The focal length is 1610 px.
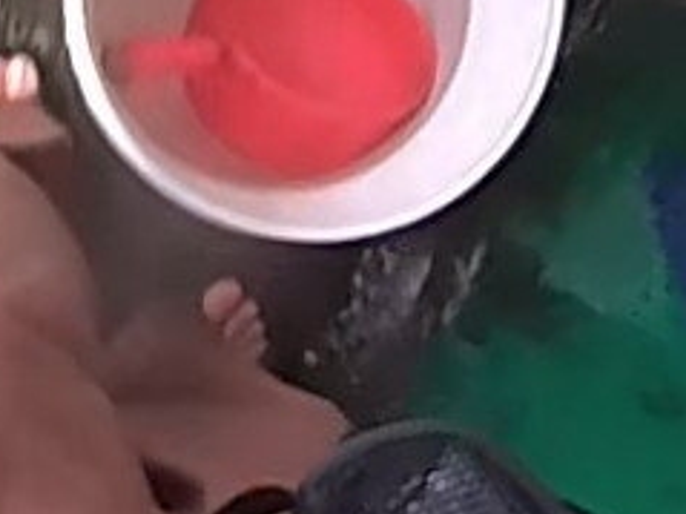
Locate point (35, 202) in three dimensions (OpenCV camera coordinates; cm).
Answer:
(-20.5, -3.6, 106.2)

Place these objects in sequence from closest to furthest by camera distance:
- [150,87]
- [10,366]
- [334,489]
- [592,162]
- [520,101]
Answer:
1. [334,489]
2. [10,366]
3. [520,101]
4. [150,87]
5. [592,162]

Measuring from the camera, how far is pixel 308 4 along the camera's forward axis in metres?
1.163

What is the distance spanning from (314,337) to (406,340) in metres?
0.077

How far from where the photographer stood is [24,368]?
0.665m

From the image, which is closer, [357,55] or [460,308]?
[357,55]

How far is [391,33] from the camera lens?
46.97 inches

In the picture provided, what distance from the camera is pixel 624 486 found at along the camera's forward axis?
132.3 cm

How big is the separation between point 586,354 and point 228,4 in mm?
421

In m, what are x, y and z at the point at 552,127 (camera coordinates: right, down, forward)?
(0.168, -0.104, 1.303)

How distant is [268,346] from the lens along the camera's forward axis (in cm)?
130.5

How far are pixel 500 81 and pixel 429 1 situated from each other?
7.78 inches

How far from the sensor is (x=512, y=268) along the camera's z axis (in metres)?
1.327

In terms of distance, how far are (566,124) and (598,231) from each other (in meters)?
0.089

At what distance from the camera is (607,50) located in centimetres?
127.0

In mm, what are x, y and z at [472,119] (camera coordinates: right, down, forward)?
(86, -92, 1081)

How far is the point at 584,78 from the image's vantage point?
1.281 m

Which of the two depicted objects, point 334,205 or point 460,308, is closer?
point 334,205

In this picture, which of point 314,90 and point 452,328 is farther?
point 452,328

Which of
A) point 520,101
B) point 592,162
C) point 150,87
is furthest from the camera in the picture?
point 592,162

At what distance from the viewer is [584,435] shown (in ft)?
4.360

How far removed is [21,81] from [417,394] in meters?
0.413

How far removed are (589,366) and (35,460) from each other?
79.6cm
